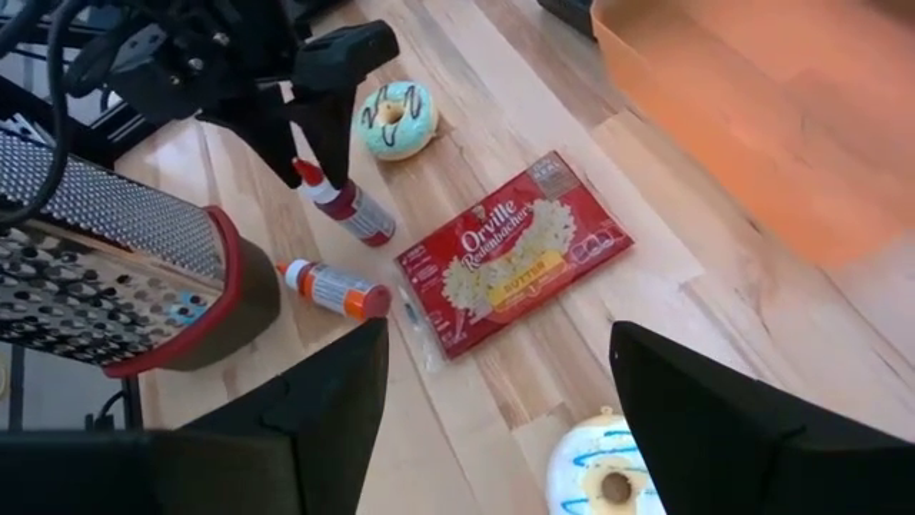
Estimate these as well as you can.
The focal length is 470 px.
A list of the two items meant to run from left to right was accidentally written right to left. Which item heads that mistaken list, the bottle at [345, 205] or the popcorn packet at [535, 236]?
the popcorn packet
Which of the two gets the larger horizontal pixel coordinate, the popcorn packet at [535, 236] or the bottle at [345, 205]?
the popcorn packet
